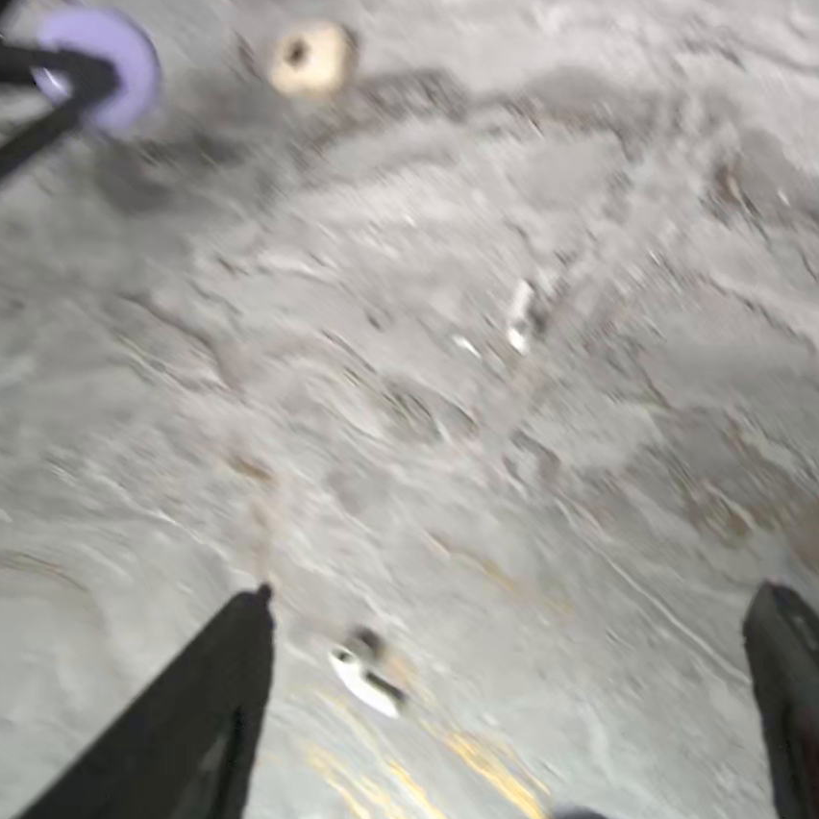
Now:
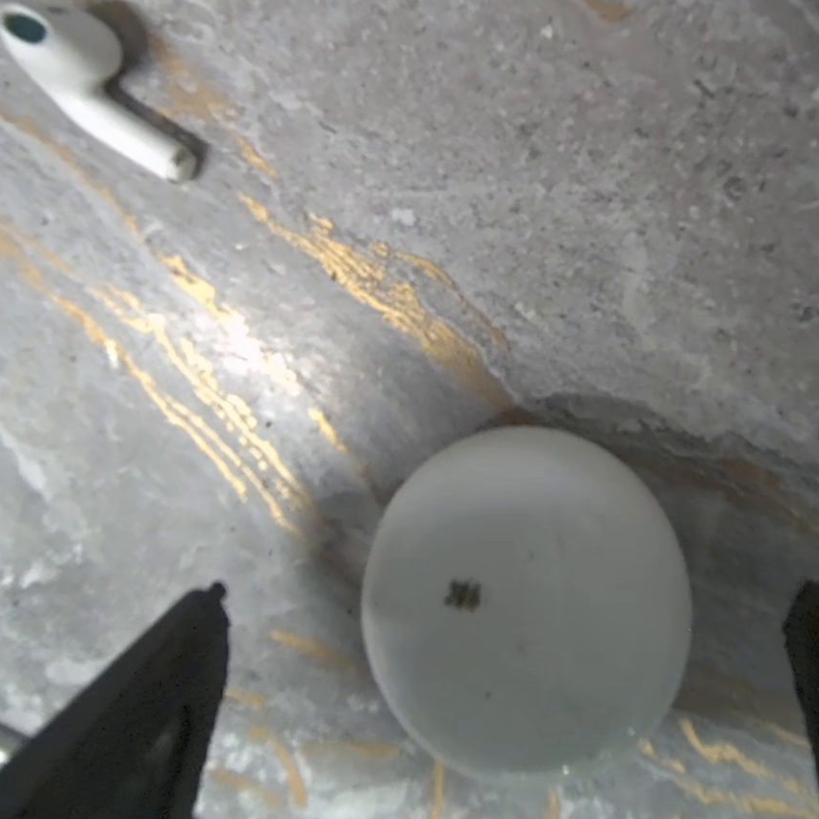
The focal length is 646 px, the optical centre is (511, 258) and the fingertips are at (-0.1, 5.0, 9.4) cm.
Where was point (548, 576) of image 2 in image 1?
out of view
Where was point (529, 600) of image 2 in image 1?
out of view
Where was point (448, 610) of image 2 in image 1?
out of view
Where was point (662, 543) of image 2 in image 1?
out of view
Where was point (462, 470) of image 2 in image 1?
out of view
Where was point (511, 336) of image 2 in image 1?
[546, 783]
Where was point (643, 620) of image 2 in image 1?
out of view
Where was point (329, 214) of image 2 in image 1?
[458, 724]
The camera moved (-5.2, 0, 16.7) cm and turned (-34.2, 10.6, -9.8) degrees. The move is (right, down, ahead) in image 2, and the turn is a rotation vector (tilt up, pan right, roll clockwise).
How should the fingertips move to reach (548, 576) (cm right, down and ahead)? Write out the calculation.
Same point in image 1: out of view, so can't triangulate
Depth ≈ 9.1 cm
Right of the camera ≈ 0.5 cm
Down from the camera ≈ 4.2 cm
From the fingertips = (right, down, depth) - fingertips = (0.5, 4.2, 9.1) - (-0.1, 5.0, 9.4) = (0.6, -0.8, -0.3) cm
If I closed now, would that point be between the fingertips? yes
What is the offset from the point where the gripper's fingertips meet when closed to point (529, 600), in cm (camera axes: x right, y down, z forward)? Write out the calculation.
Same point in image 1: out of view, so can't triangulate
Depth ≈ 9.0 cm
Right of the camera ≈ 0.2 cm
Down from the camera ≈ 4.5 cm
From the fingertips = (right, down, depth) - fingertips = (0.2, 4.5, 9.0) - (-0.1, 5.0, 9.4) = (0.3, -0.5, -0.4) cm
If I closed now, would that point be between the fingertips? yes
